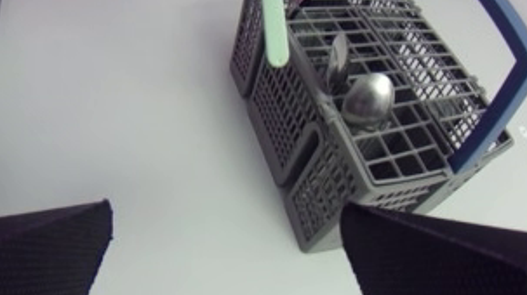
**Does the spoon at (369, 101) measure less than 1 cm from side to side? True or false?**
False.

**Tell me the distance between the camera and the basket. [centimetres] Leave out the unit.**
21.3

